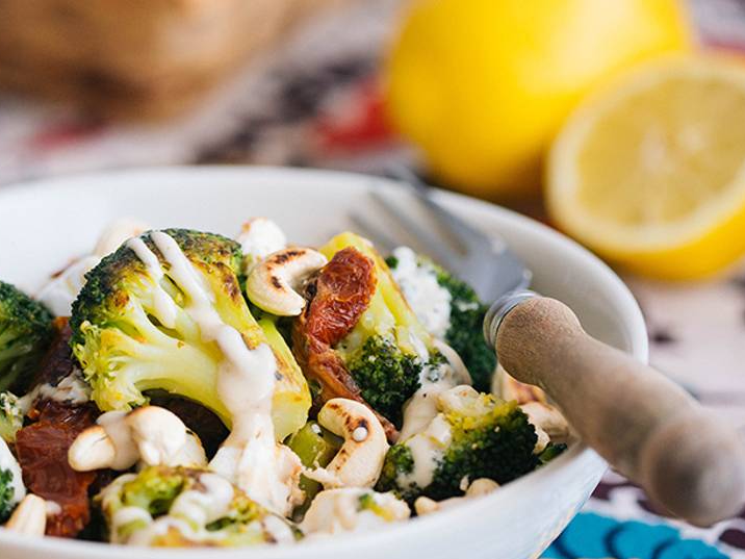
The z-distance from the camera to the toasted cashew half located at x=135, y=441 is 0.369 metres.
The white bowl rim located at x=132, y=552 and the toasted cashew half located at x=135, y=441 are 0.044 metres apart.
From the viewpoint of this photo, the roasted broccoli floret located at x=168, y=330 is 0.392 metres away.
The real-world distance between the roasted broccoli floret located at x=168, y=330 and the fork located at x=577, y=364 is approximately 0.085 metres.
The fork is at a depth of 0.355 metres.
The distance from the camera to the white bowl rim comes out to 0.329 metres.
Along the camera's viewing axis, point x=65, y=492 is 0.369 metres out.
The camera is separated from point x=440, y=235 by 0.481 metres.
